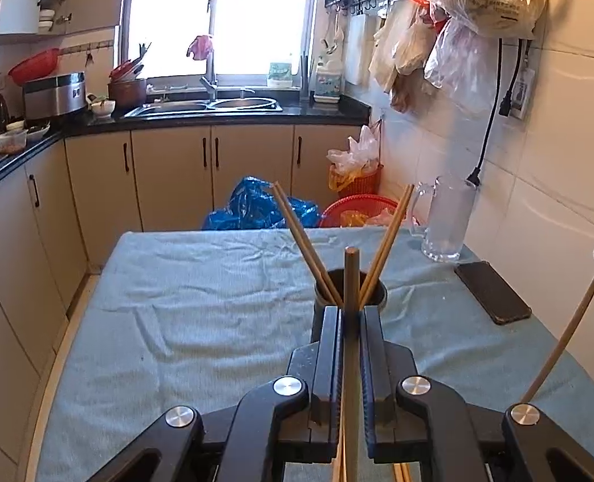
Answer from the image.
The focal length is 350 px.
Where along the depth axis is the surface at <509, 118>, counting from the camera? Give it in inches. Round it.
26

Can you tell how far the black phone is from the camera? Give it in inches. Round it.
21

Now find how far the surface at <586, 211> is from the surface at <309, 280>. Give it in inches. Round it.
21

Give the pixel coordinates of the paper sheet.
Paper sheet not found.

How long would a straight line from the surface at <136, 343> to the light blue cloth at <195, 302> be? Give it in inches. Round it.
5

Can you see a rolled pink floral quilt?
No.

